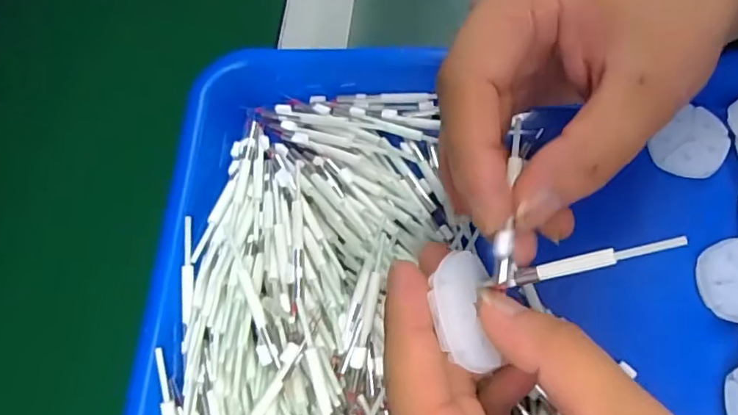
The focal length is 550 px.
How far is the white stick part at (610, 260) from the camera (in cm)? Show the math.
Opposite edges: (514, 279), (687, 238)
Actual size ≈ 5.5 cm
Apparent size = √((687 - 514)² + (279 - 238)²) = 178 px
Distance from the camera = focal length × actual size / apparent size = 550 × 5.5 / 178 = 17.0 cm
